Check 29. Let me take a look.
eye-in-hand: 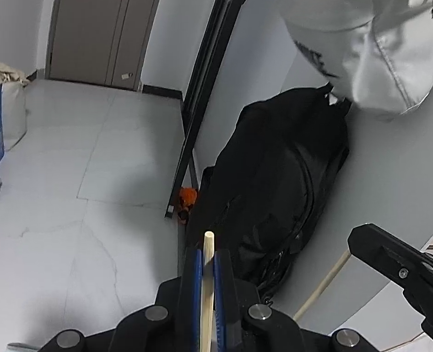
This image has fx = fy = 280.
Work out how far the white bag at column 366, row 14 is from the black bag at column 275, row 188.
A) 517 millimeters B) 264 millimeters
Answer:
B)
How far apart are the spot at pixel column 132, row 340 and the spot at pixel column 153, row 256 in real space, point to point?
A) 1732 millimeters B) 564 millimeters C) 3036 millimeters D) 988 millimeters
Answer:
D)
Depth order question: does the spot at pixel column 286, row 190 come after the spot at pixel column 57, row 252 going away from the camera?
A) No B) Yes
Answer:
A)
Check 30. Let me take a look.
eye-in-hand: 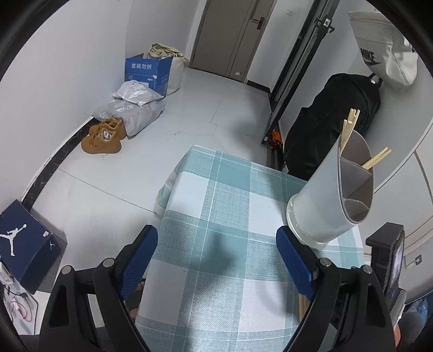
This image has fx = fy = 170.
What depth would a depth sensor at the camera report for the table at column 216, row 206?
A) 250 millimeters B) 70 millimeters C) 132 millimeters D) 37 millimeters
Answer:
A)
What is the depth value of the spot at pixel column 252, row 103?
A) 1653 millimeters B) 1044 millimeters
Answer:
A)
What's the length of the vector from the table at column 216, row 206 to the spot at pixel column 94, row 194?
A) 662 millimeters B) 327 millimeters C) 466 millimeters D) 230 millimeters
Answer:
A)
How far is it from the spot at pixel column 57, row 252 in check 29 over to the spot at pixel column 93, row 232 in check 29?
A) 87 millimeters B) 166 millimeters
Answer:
B)
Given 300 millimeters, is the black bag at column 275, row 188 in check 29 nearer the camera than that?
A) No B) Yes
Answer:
A)
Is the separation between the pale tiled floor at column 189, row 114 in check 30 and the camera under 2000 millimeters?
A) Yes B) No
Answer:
A)
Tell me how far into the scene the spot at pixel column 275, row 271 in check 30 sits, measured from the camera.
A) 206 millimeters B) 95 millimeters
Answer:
A)
